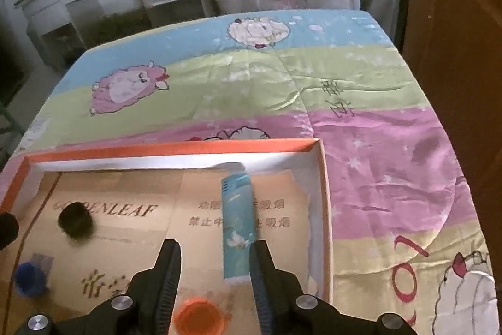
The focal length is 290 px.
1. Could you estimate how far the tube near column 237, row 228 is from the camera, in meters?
0.184 meters
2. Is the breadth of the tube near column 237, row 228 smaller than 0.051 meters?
yes
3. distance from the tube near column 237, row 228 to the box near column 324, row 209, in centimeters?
5.7 centimeters
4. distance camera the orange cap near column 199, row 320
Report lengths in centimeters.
15.4 centimeters
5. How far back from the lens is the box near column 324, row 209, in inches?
6.6 inches
